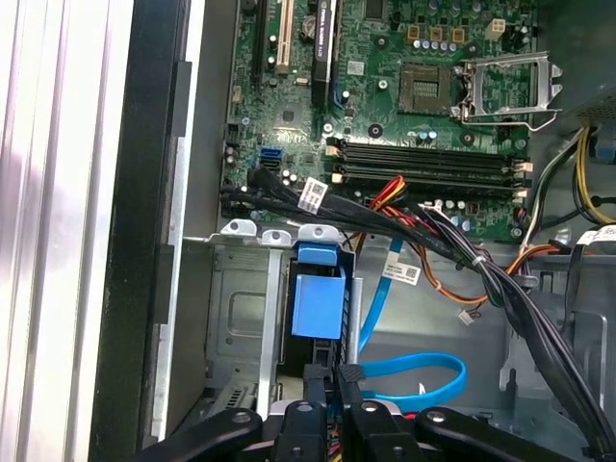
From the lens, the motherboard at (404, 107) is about 31 cm away.
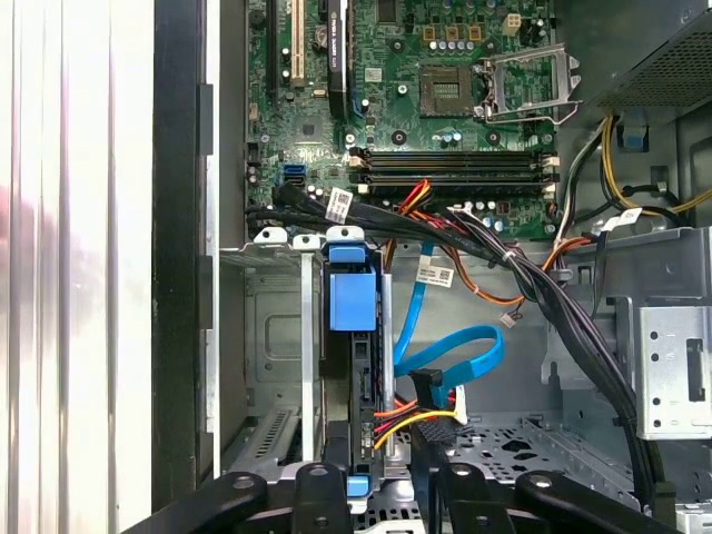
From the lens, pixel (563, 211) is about 34 cm away.
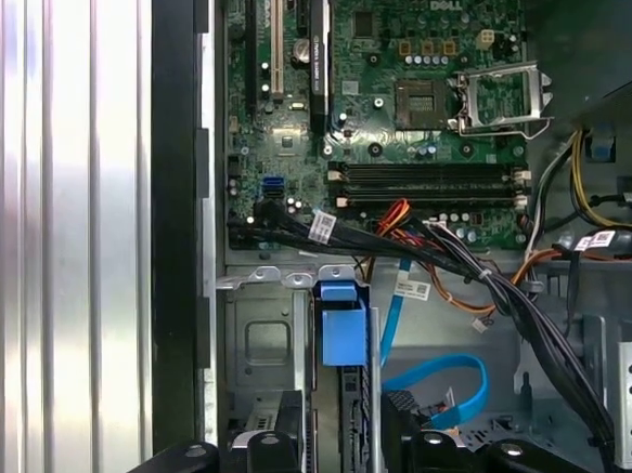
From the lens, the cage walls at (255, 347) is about 36 cm away.
